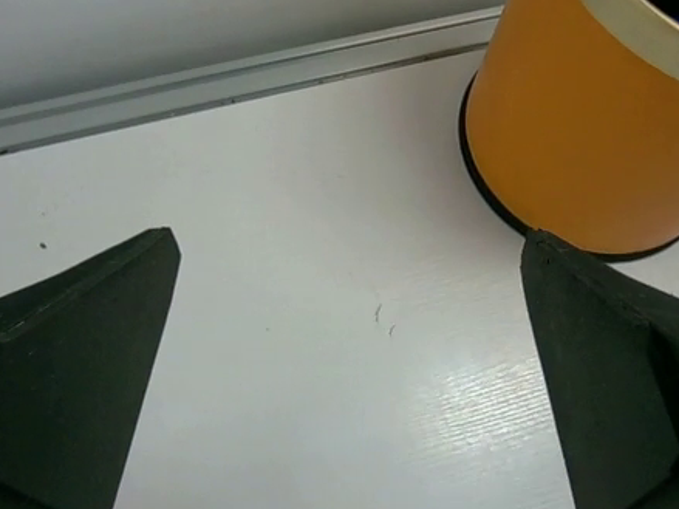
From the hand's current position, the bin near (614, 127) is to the right.
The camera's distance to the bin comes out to 13.9 inches.
